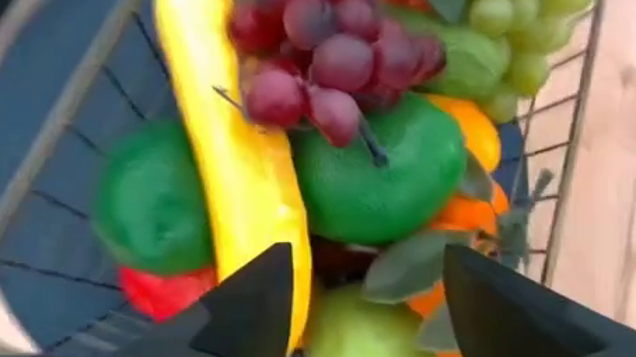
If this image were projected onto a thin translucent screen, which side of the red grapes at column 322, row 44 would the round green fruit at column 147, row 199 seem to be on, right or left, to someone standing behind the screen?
right
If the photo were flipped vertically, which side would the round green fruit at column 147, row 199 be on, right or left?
left
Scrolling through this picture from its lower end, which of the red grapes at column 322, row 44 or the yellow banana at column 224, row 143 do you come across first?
the yellow banana
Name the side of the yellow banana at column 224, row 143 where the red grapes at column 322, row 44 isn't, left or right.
left
